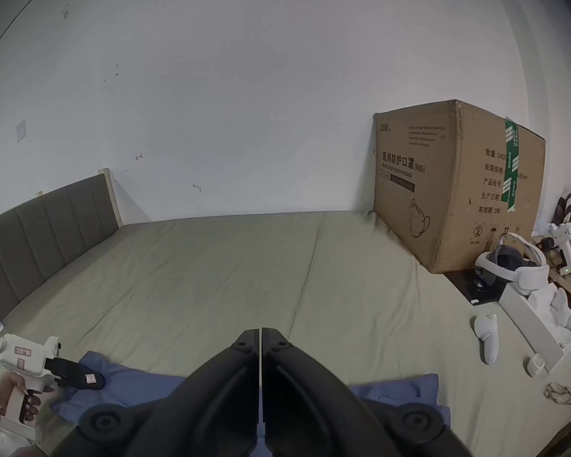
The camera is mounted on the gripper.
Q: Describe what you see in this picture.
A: Your black gripper is held over a bed with a greenish-beige sheet and some blue cloth, with a big cardboard box, a white headset and other items on the right, and a hand holding a white device on the left.
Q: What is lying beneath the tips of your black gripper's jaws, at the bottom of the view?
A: A blue cloth
Q: Give the depth of the surface at 318,385 relative to the camera. [centimetres]
A: 6.0 cm or so.
Q: Depth difference? the surface at 162,191 vs. the surface at 387,114. [centimetres]
A: 27.2 cm, approximately.
Q: The surface at 219,349 is how far from the camera, in centimetres?
A: I'd estimate 37.5 cm.
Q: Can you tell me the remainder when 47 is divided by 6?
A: 5
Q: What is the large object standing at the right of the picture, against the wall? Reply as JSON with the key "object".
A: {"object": "cardboard box"}
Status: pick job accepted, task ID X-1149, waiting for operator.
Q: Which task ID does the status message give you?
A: X-1149
